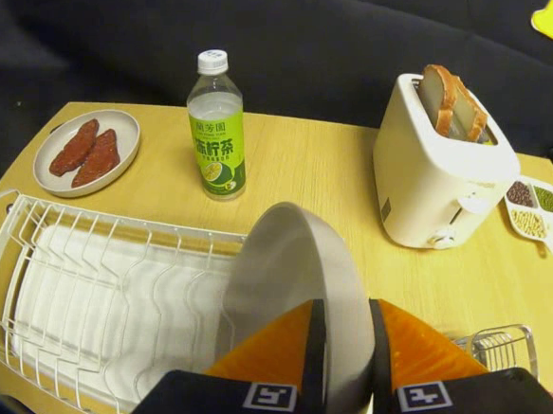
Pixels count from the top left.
- Give the depth of the wooden table near column 323, row 160 relative to the camera. (in mm) Tell me briefly.
- 441 millimetres or so.
- Give the depth of the toaster near column 442, row 170 relative to the camera. (in mm) Tell me briefly.
- 243 millimetres or so.
- Give the depth of the spot at column 267, row 393 relative to the camera. (in mm) Tell me briefly.
- 71 millimetres or so.
- Give the depth of the bottle near column 217, row 127 relative to the camera. (in mm) Tell me briefly.
- 292 millimetres or so.
